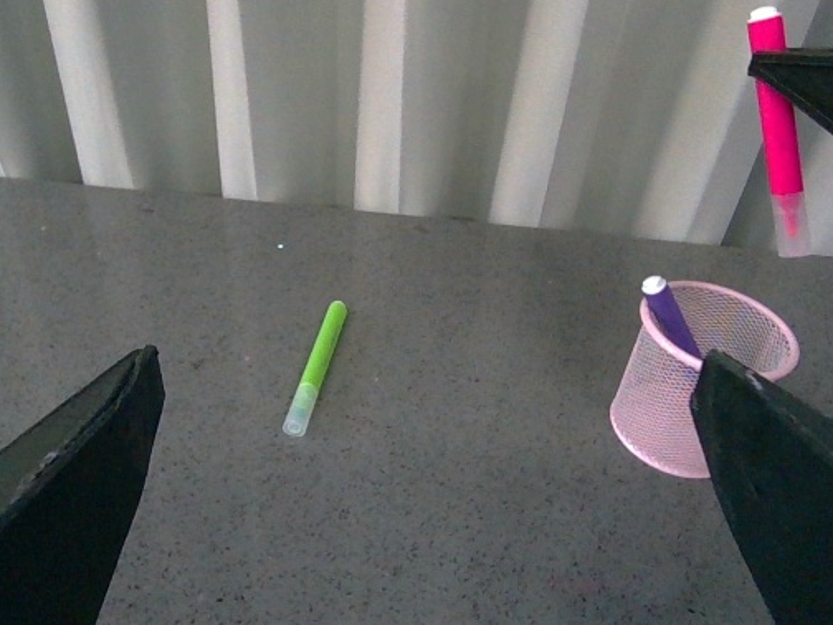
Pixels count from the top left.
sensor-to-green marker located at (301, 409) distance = 45.0 centimeters
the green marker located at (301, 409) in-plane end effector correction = 4.9 centimeters to the left, 25.7 centimeters down
